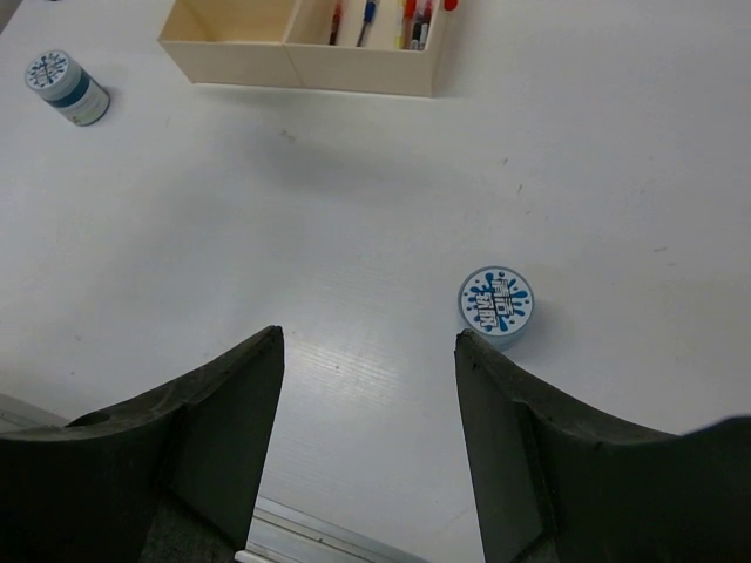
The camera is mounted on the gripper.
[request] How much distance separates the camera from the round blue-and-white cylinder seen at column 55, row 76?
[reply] About 22in.
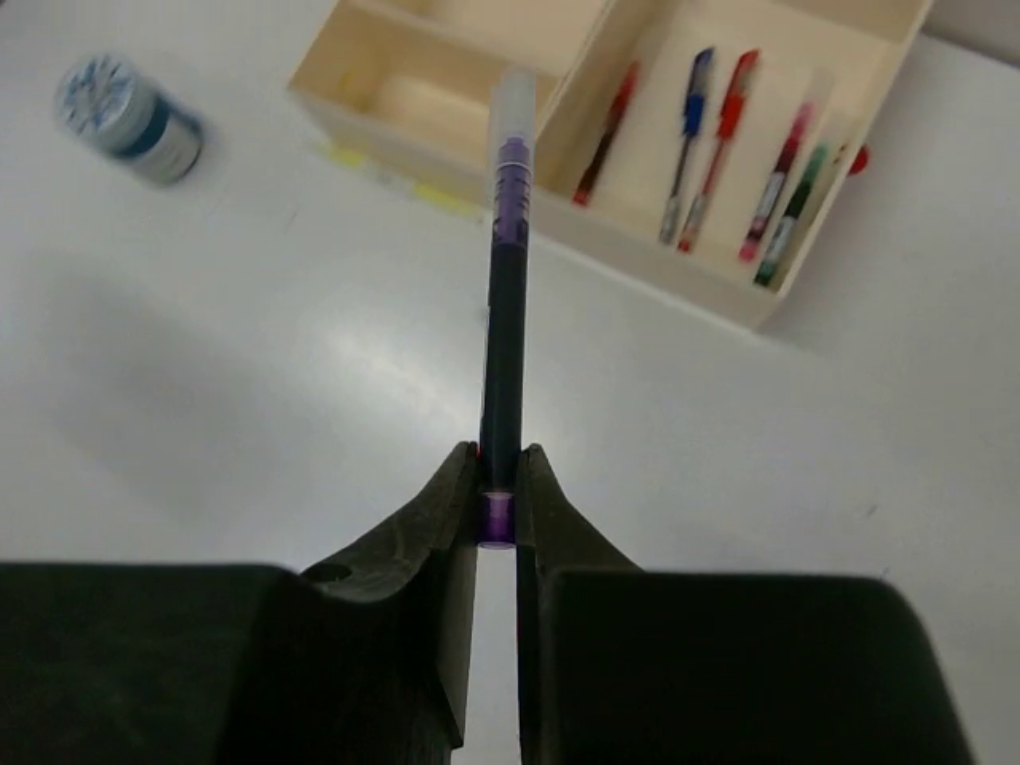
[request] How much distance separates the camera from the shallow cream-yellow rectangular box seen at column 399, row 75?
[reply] About 18in.
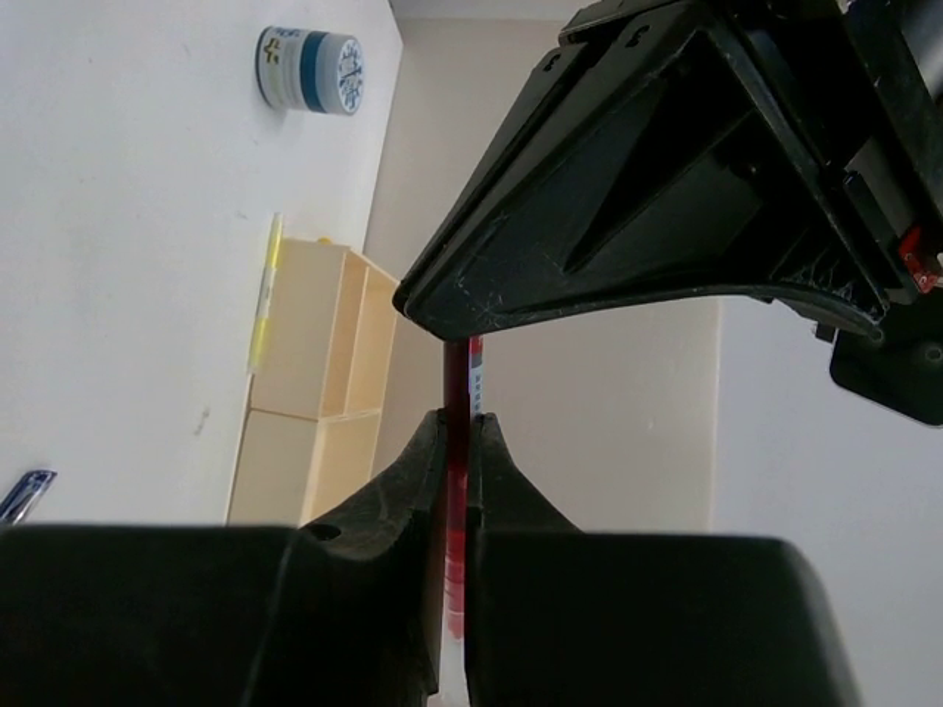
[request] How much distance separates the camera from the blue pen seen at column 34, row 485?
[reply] About 12in.
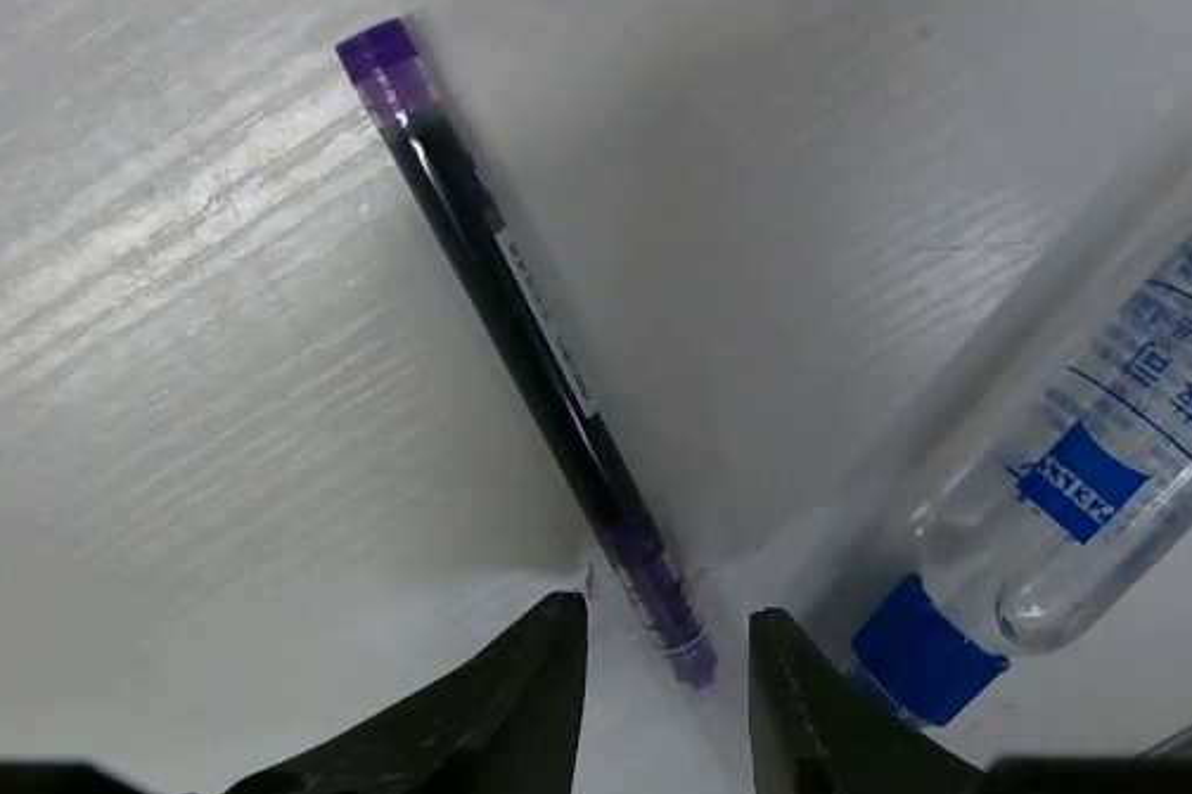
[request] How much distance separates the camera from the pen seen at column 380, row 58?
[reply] About 5in.
